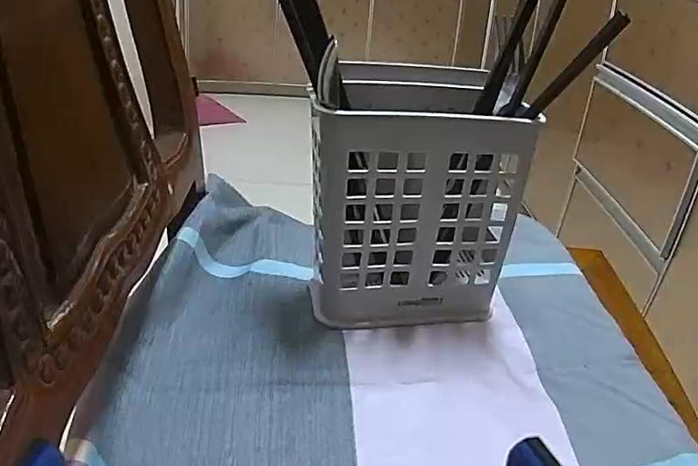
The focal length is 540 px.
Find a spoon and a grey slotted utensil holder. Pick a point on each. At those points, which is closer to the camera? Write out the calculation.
Spoon: at (330, 73), depth ~ 29.3 cm
Grey slotted utensil holder: at (418, 218), depth ~ 33.4 cm
Comparison: 29.3 < 33.4
Answer: spoon
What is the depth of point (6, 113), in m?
0.192
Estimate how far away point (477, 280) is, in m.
0.369
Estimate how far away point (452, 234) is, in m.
0.344
